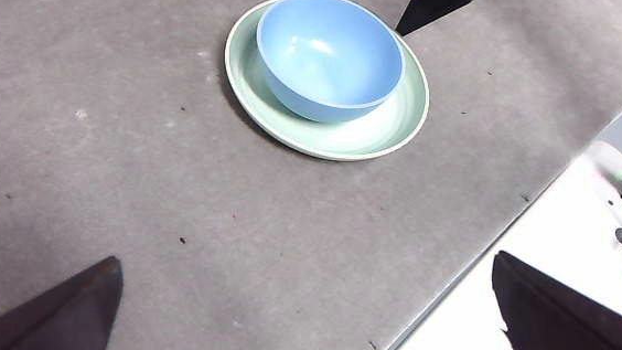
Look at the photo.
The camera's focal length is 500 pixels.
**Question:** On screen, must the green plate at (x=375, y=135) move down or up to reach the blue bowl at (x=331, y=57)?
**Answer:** Up.

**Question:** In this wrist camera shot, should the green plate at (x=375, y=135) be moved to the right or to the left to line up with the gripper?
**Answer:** Left.

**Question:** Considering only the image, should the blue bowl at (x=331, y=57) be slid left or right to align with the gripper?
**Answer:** Left.

